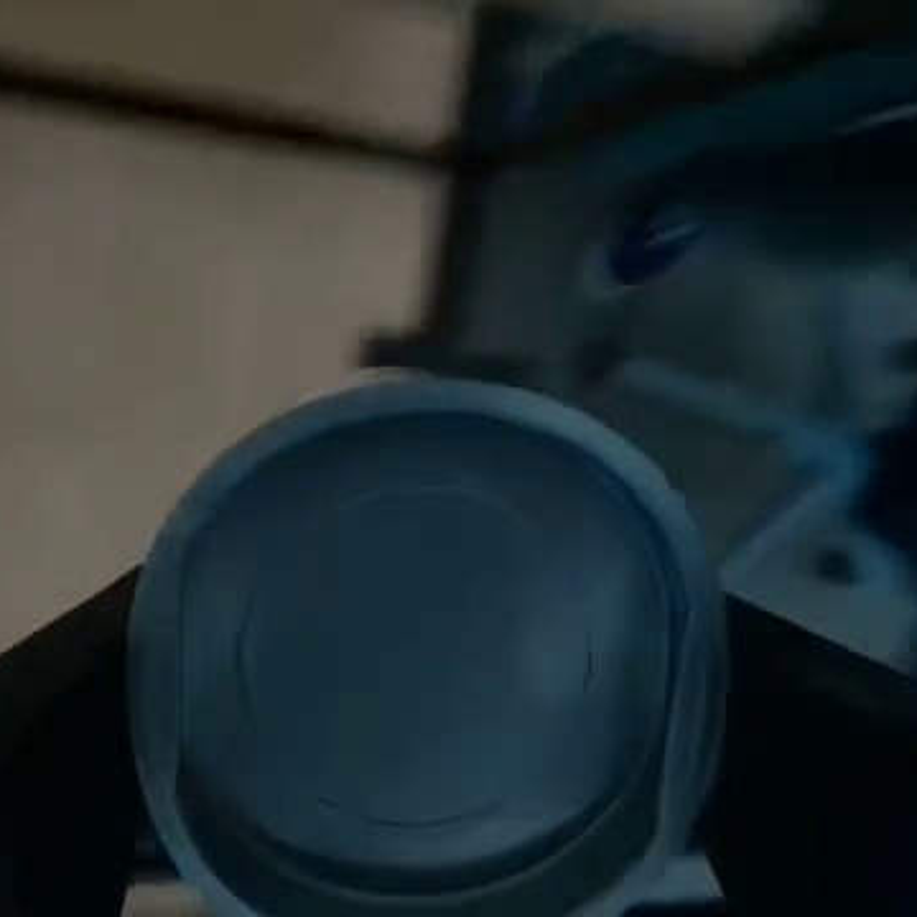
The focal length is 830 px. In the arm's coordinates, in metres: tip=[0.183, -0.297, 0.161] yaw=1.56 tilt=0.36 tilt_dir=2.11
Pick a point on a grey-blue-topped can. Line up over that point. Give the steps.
Grey-blue-topped can: pixel (413, 635)
Spot straight below the gripper: (421, 610)
Gap right in the picture: about -0.009 m
Gap up in the picture: about 0.004 m
Picture right, in the arm's axes = (cos(yaw), sin(yaw)) = (cos(1.56), sin(1.56)) = (0.011, 1.000)
Picture up, in the arm's axes = (-sin(yaw), cos(yaw)) = (-1.000, 0.011)
Move = gap right * picture right + gap up * picture up = -0.009 * (0.011, 1.000) + 0.004 * (-1.000, 0.011) = (-0.004, -0.009) m
New position = tip + move = (0.183, -0.297) + (-0.004, -0.009) = (0.179, -0.306) m
Distance to move = sqrt((-0.004)^2 + (-0.009)^2) = 0.010 m
Lined up to begin with (within 0.02 m)? 0.010 < 0.02, so yes
